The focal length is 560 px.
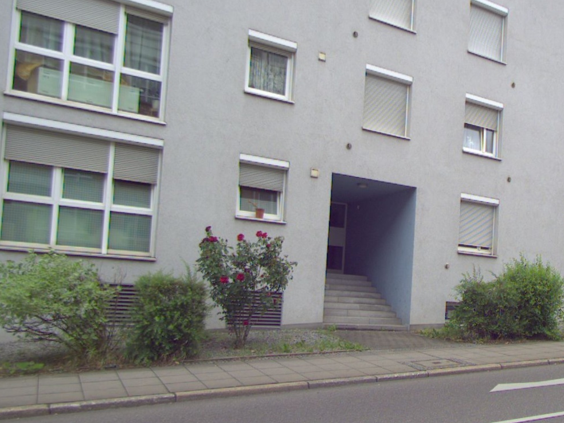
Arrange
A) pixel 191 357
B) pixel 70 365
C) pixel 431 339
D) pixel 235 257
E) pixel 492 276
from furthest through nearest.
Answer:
pixel 492 276, pixel 431 339, pixel 235 257, pixel 191 357, pixel 70 365

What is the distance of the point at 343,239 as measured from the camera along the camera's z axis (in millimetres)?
18339

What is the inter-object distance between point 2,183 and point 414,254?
9.20 meters

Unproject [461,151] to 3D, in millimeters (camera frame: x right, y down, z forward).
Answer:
(4999, -1651, 15363)

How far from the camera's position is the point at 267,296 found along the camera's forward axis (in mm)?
10695

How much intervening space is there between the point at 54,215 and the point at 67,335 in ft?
11.2

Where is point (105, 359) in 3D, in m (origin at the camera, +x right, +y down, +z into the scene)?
(-2.72, 2.26, 9.34)

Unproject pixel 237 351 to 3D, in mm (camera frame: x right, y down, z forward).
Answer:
(-791, 2425, 10279)

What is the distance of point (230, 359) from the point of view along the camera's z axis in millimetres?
9567

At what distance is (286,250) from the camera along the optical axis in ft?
43.7

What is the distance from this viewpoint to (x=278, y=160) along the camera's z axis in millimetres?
13427

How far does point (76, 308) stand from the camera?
371 inches

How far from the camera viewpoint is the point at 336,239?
1828 cm

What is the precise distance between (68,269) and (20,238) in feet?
8.86

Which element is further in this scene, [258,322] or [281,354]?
[258,322]

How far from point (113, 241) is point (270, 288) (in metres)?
3.47

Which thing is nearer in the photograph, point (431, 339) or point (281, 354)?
point (281, 354)

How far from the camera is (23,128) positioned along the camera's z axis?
468 inches

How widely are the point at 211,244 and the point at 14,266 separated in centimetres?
346

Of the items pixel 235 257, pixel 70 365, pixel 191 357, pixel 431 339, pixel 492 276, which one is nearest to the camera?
pixel 70 365

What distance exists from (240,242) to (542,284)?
23.3 feet

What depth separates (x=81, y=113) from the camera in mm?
12053

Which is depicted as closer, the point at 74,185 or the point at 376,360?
the point at 376,360
